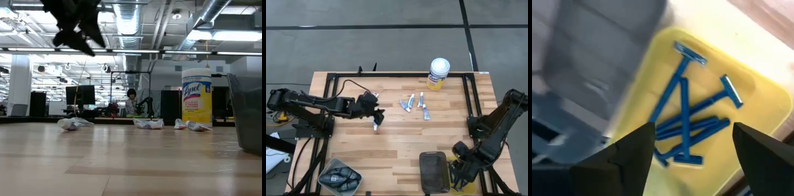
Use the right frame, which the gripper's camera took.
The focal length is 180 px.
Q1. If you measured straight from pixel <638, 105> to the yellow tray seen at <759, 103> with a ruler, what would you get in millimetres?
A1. 152 millimeters

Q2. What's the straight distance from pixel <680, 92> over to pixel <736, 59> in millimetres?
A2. 76 millimeters

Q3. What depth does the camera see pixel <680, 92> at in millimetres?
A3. 219 millimeters

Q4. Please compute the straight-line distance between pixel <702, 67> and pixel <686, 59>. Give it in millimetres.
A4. 22 millimeters

